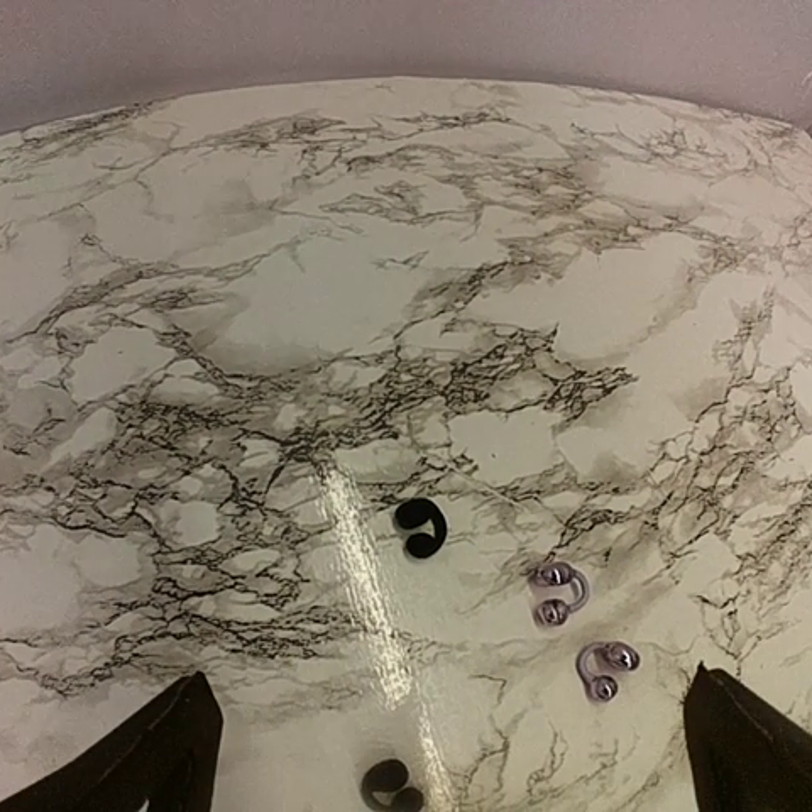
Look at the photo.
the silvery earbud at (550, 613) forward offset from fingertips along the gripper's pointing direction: 12.6 centimeters
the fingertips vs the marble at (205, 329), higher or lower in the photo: Lower
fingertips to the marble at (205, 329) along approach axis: 21.1 centimeters
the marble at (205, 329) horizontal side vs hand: Left
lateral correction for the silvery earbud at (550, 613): Right
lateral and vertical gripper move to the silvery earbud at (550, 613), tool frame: Right by 4.6 centimeters, then down by 9.7 centimeters
